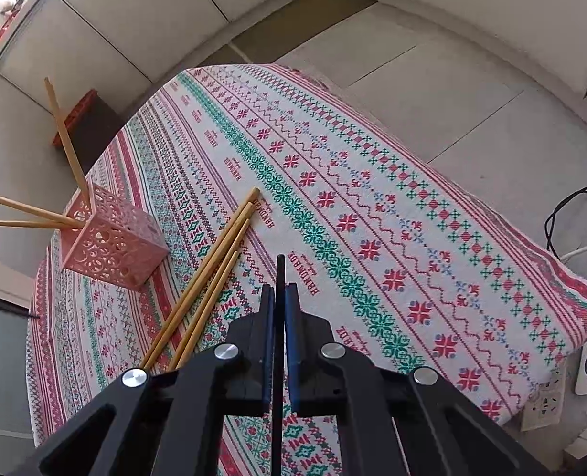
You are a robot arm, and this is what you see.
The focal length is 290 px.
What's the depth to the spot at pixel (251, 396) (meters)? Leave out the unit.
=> 0.064
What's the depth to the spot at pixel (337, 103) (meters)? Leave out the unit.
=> 0.275
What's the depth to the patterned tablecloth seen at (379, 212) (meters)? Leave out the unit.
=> 0.209
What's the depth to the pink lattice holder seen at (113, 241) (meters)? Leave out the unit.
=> 0.238
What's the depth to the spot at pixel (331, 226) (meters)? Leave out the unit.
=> 0.222
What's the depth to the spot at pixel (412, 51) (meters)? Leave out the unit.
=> 0.585
